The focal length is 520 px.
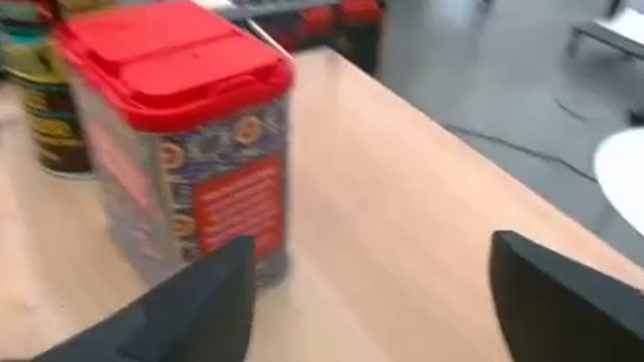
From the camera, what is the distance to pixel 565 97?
2.419 m

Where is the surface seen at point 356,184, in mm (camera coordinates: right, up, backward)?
(15, -2, -231)

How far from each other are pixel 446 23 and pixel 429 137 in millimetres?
3027

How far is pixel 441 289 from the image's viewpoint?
186 mm

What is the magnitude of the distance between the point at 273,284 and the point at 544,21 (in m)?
3.431

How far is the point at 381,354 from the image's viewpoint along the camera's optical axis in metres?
0.164

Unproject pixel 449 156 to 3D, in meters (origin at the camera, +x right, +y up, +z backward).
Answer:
(0.062, 0.012, -0.252)

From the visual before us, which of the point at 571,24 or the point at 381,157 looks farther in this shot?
the point at 571,24

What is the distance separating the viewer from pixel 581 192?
1.870 m

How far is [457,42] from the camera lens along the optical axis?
9.392 feet

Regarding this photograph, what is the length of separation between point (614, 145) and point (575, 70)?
205.6cm

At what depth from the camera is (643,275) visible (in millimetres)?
195

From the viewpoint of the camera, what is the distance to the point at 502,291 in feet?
0.326

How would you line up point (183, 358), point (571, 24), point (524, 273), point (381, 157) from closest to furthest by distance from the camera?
point (183, 358) < point (524, 273) < point (381, 157) < point (571, 24)

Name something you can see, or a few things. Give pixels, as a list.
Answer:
- red tin (187, 134)

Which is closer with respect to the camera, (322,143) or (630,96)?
(322,143)

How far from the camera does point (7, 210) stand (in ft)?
1.382

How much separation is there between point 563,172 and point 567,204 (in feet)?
0.626
